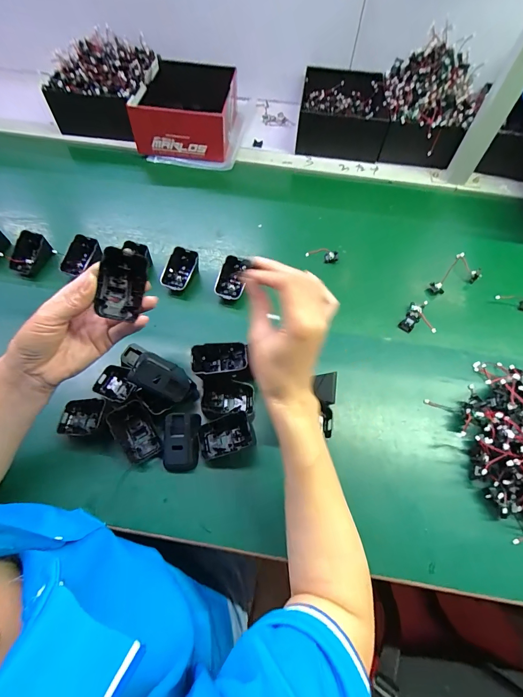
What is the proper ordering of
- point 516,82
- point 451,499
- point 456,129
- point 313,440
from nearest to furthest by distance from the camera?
point 313,440 → point 451,499 → point 516,82 → point 456,129

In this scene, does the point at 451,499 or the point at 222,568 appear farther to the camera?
the point at 222,568

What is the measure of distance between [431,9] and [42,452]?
1.104 m

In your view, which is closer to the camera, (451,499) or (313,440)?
(313,440)

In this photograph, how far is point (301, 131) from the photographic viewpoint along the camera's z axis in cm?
68.1

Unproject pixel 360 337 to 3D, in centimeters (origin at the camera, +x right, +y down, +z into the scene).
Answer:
(14.6, -1.6, 47.9)

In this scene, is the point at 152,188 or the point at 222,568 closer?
the point at 222,568

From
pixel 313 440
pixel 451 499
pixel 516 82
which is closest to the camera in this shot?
pixel 313 440

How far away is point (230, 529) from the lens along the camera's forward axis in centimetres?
36.1

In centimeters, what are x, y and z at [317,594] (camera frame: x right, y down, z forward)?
(4.7, 20.7, 27.3)

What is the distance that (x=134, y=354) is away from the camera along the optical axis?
431 mm

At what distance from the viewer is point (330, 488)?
29.0 centimetres

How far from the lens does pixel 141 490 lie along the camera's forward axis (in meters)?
0.380

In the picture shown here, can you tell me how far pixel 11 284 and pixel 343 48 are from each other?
3.411 feet

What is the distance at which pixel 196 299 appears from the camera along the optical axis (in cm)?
52.4

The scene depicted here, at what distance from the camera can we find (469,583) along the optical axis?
1.106 feet

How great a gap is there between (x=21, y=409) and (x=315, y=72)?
891 mm

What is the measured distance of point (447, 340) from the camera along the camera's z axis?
488 mm

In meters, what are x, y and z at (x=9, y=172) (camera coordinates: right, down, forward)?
(-0.547, -0.382, 0.704)

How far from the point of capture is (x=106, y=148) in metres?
0.744

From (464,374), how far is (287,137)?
69.6 cm

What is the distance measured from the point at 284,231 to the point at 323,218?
0.083 meters

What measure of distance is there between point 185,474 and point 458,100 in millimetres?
814
